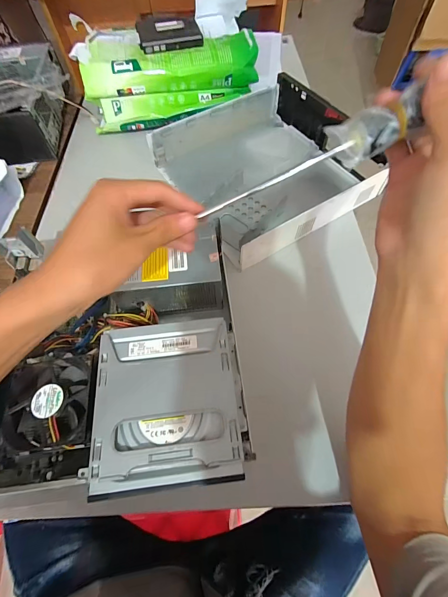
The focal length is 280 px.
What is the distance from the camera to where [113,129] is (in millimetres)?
647

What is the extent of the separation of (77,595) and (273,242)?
1.869 ft

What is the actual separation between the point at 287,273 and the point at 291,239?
2.49 inches

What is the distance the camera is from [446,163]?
0.170 meters

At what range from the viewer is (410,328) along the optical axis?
0.213 metres

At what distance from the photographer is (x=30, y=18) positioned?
5.162 feet

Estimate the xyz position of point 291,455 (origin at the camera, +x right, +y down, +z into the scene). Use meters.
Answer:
(0.084, 0.195, 0.344)

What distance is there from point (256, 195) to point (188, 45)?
395 millimetres

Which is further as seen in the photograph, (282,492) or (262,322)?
(262,322)

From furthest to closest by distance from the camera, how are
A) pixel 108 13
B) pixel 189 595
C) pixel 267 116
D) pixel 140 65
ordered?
pixel 108 13 > pixel 267 116 > pixel 140 65 > pixel 189 595

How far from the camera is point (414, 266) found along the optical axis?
0.658ft

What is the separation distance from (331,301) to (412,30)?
6.736 ft

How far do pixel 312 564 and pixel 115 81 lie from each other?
3.215 ft

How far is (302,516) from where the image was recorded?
489mm

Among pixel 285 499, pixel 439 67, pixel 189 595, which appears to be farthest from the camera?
pixel 189 595

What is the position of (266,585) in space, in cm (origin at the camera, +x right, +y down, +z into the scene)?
(6.5, 43.6, 42.3)

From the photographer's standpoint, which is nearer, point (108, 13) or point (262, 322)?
point (262, 322)

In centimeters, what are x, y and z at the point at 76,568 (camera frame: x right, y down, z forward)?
(-22.7, 41.6, 42.8)

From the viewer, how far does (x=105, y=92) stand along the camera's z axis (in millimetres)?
609

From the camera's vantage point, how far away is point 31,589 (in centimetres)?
41.9

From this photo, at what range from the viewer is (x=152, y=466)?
0.876 ft

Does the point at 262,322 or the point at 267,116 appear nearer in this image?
the point at 262,322

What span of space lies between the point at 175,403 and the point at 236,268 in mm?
251
